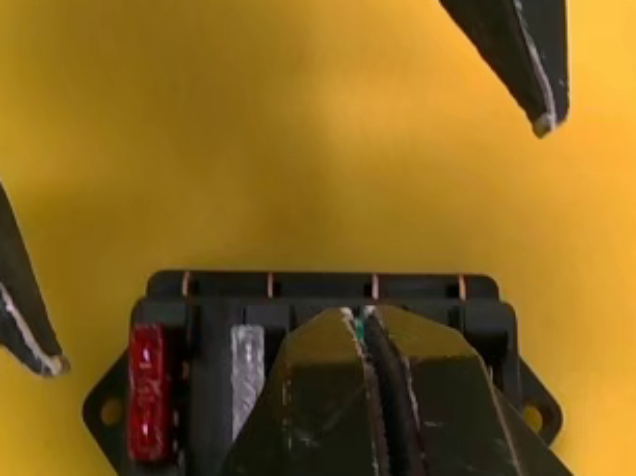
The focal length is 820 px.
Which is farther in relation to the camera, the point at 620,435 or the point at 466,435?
the point at 620,435

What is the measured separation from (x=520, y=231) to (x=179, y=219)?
2.61 inches

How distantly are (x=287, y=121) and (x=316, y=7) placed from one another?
0.026m

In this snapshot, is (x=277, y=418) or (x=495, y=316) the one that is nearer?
(x=277, y=418)

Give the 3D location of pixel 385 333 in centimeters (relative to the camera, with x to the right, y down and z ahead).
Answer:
(0.7, 1.1, 9.1)

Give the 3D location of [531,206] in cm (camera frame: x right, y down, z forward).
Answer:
(4.1, -0.6, 16.0)

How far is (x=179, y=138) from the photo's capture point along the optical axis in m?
0.165

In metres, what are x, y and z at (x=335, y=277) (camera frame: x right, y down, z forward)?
(0.003, 0.007, 0.148)

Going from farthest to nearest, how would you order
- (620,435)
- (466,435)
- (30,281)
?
1. (620,435)
2. (30,281)
3. (466,435)

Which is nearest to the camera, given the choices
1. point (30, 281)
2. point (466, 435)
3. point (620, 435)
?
point (466, 435)

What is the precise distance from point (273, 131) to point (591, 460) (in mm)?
86

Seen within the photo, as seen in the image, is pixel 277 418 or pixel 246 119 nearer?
pixel 277 418

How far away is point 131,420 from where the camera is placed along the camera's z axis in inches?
4.85

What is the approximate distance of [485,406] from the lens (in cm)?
7.1

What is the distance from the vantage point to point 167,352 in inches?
5.00

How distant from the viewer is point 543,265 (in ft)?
0.512

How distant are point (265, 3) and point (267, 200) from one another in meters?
0.043

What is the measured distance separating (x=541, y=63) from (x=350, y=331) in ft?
0.146

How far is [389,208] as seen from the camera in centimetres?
16.1

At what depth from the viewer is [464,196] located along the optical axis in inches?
6.34

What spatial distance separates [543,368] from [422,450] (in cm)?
9.0

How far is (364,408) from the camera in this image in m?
0.070

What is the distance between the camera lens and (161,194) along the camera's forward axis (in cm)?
16.1
